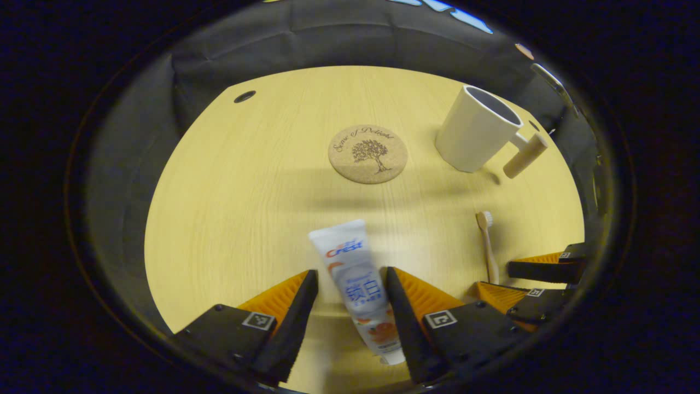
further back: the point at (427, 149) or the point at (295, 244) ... the point at (427, 149)
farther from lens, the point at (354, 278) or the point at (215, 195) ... the point at (215, 195)
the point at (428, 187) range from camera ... 181 mm
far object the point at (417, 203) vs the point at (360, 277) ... the point at (417, 203)
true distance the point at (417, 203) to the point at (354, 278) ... 105 mm
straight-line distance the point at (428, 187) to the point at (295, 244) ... 157 mm
